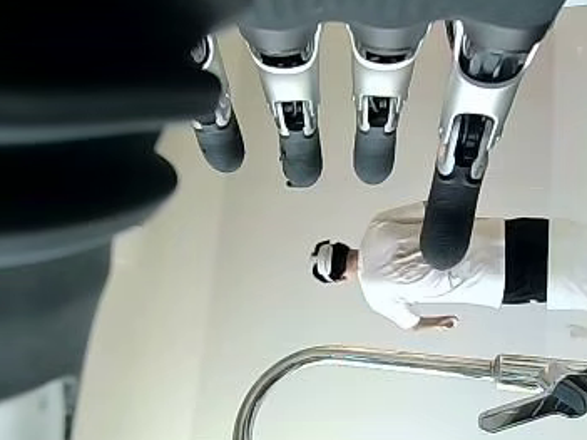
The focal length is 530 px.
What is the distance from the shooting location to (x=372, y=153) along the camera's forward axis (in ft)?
0.62

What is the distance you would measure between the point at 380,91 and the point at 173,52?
0.352 ft

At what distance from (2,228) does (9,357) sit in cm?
1.6

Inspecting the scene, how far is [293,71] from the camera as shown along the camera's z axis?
14.5cm

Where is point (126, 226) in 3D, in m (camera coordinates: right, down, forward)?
(-0.020, 0.001, 0.065)

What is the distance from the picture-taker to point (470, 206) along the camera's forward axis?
14.7cm

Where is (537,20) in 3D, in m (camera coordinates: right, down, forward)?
(0.041, -0.033, 0.086)

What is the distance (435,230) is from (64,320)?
0.11 metres

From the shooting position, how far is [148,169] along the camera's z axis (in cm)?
6.7

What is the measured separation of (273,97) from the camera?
0.513ft

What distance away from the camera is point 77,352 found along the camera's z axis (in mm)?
69

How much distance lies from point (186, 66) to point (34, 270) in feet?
0.10

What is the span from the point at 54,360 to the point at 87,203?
0.02 m

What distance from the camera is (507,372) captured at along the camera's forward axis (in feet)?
1.74

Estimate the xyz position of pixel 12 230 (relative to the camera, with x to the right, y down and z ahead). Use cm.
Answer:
(-2.8, 0.1, 5.4)

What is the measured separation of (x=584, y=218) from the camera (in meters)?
0.82

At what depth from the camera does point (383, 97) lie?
0.16 m
